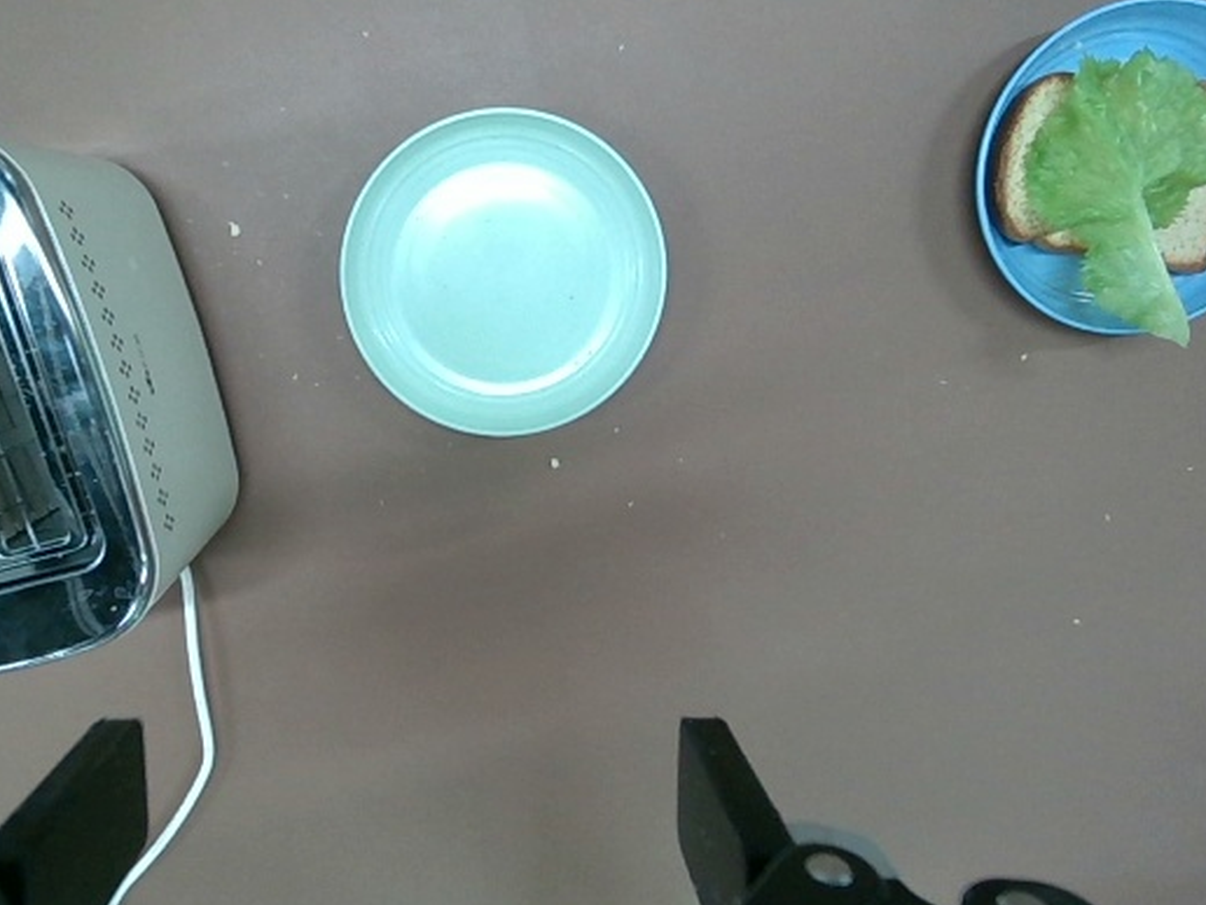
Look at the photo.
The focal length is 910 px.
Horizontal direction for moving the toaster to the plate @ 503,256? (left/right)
right
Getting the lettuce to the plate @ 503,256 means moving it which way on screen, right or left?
left
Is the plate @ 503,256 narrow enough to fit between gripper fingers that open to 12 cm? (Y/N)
N
